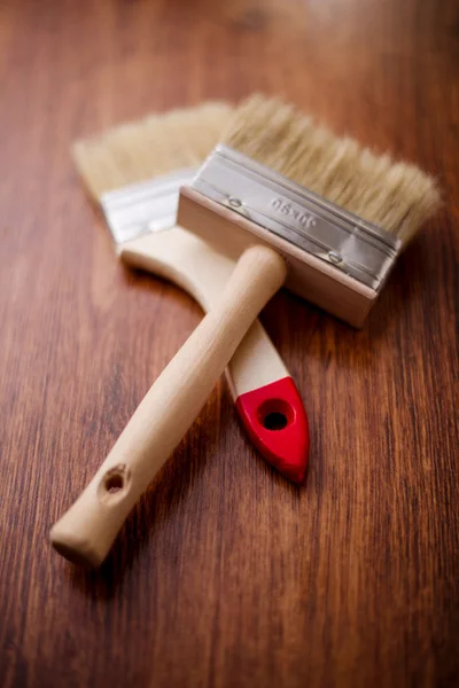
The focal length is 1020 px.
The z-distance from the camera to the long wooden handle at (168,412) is 37.9 cm.
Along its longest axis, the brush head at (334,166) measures 9.6 cm.
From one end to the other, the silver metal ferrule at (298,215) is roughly 8.9 cm.
